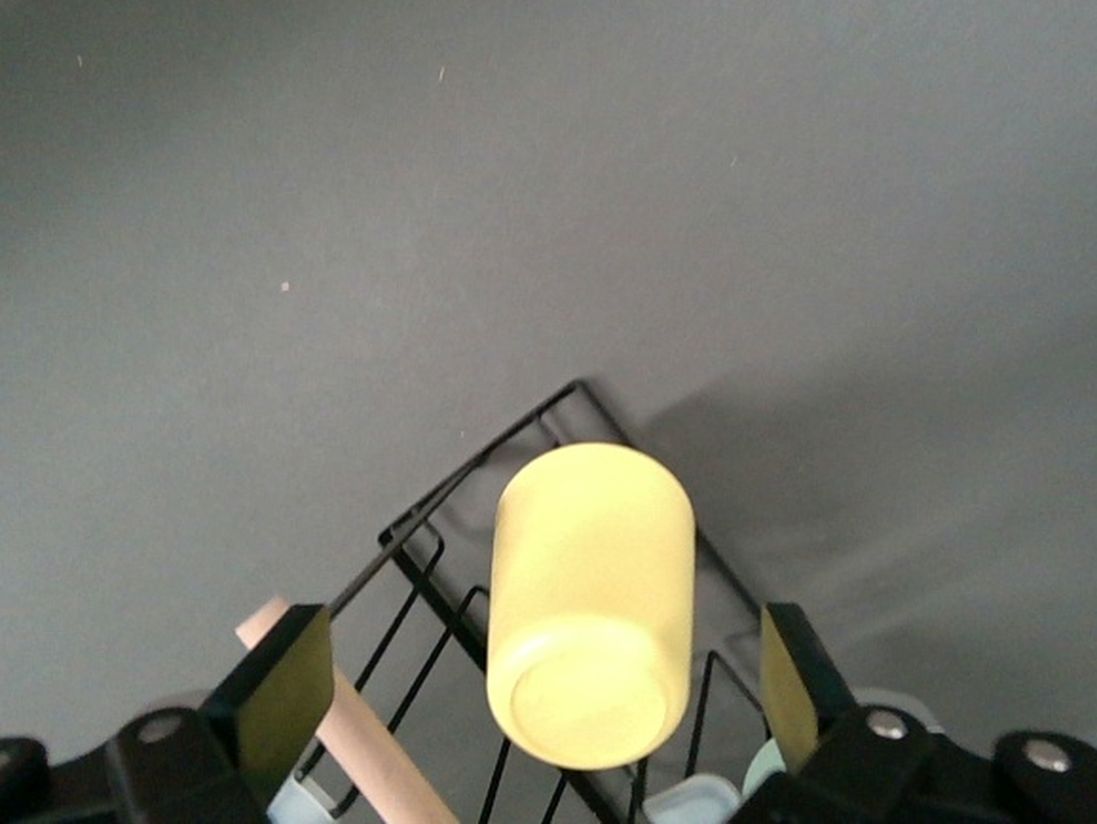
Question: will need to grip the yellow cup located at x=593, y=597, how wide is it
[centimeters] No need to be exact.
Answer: Approx. 6 centimeters.

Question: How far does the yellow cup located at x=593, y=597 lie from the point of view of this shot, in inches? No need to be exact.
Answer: Approx. 8 inches.

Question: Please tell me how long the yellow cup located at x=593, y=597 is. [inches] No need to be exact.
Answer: Approx. 4 inches.

